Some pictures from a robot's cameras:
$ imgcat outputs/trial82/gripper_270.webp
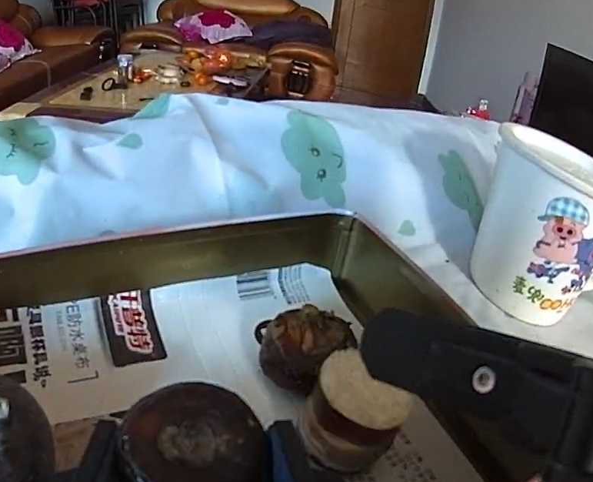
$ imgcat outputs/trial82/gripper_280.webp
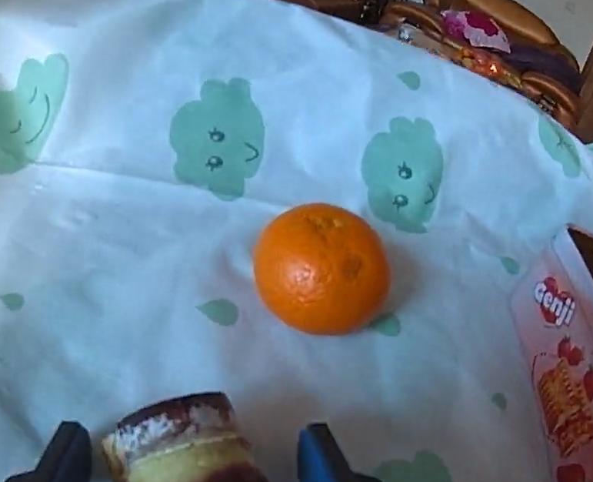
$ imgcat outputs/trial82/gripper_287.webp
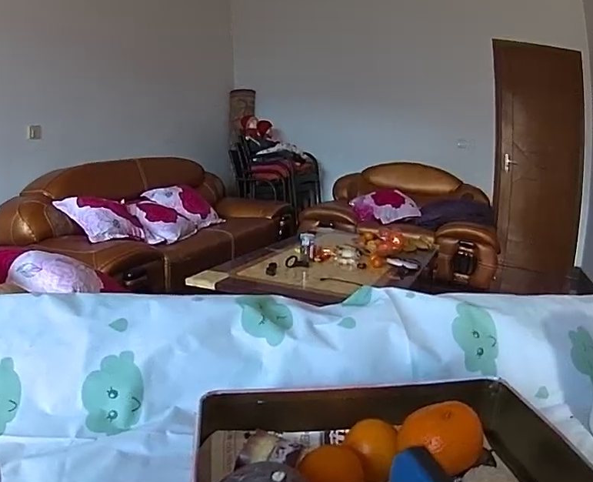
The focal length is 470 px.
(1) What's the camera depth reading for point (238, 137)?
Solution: About 447.3 centimeters
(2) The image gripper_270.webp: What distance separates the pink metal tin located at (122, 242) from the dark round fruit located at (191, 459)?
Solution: About 10.8 centimeters
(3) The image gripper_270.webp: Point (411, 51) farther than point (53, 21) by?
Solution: About 71.7 centimeters
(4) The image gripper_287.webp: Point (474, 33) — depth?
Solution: About 397.3 centimeters
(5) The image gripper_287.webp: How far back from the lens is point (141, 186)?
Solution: About 312.0 centimeters
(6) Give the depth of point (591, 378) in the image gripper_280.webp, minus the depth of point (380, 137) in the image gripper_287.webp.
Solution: -427.0 centimeters
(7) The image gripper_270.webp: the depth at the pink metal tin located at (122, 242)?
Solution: About 17.8 centimeters
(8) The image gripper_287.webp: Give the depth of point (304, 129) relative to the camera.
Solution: About 464.3 centimeters
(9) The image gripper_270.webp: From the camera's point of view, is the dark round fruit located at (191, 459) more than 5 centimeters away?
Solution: Yes
